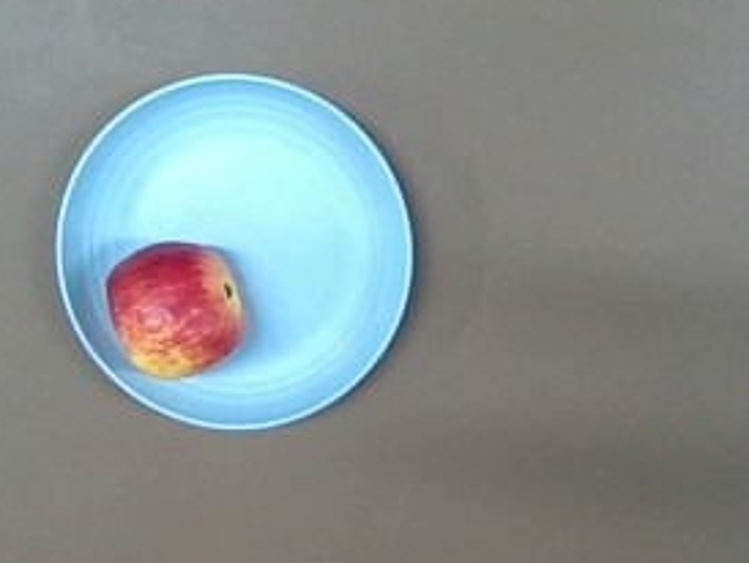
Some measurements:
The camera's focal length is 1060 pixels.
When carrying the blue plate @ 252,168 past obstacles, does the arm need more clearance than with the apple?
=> Yes
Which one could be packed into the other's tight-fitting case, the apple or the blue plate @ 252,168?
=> The apple
